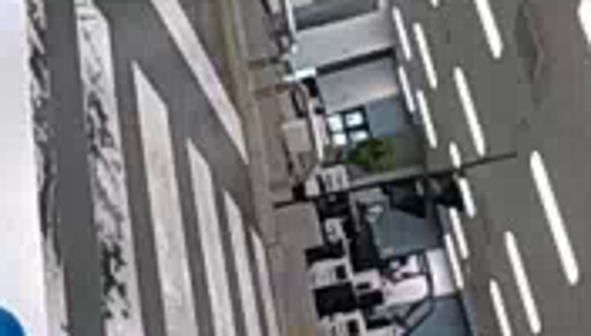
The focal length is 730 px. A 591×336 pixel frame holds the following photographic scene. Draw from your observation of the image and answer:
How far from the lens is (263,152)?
23.983 feet

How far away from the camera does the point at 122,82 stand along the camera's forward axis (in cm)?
369.6

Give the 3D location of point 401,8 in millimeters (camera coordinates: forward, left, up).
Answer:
(7343, -999, 1523)

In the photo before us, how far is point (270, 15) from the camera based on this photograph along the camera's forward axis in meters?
7.452

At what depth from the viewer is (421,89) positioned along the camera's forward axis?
734.9cm

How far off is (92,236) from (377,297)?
17.460ft

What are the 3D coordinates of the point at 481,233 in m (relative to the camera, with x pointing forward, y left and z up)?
(7.370, -1.826, -0.662)

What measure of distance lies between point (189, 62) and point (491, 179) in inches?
131.47

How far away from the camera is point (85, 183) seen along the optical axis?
2.840 metres

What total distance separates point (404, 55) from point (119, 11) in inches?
154.97

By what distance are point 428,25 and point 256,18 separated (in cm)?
167.2

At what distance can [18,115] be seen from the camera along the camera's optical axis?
664 millimetres

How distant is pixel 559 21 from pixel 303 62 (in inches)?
106.99

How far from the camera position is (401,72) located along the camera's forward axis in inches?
290.58

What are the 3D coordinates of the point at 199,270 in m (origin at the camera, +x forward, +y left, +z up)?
(4.290, 0.575, -0.613)

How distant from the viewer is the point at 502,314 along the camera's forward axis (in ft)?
24.432

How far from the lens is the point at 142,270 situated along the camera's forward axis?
3.255 metres
